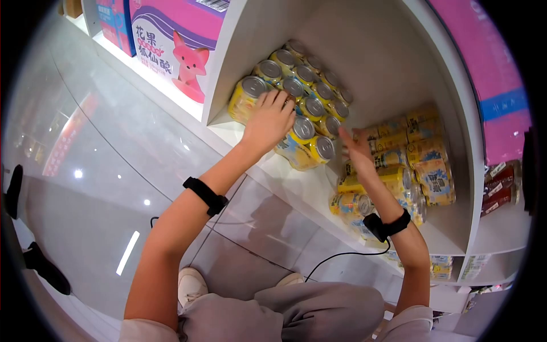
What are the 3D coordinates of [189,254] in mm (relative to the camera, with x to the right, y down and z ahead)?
(-224, 233, 422)

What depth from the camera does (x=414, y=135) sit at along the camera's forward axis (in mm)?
331

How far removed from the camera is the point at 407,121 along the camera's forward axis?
0.38 meters

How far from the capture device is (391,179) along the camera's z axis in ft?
1.11

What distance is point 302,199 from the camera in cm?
46.8

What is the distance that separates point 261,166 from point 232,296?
1.473 feet

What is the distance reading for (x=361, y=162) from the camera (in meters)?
0.28

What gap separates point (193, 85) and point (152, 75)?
0.545ft

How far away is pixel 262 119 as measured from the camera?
0.30 metres

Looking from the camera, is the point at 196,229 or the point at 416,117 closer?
the point at 196,229

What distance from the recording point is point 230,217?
48.9 cm

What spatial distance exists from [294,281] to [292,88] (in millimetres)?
572

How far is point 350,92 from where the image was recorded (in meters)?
0.46

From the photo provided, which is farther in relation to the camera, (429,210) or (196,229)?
(429,210)

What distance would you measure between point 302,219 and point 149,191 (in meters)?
0.50

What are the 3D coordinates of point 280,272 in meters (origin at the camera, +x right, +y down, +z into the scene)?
(0.039, 0.347, 0.533)

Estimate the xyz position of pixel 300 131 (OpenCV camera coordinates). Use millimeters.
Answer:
(63, -82, 345)

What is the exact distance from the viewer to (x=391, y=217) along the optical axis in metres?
0.25

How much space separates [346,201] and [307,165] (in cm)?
15.4

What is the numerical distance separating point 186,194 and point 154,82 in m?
0.34
